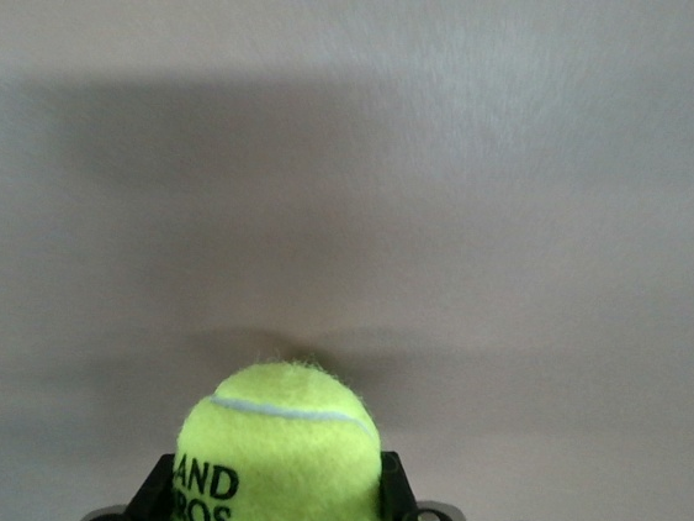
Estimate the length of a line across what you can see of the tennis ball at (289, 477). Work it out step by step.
True size ≈ 5.7 cm
Edge pixels: (174, 477), (379, 477)
Size in the image = 379 - 174 = 205 px
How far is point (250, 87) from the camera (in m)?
0.14
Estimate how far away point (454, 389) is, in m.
0.17
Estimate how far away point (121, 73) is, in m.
0.14
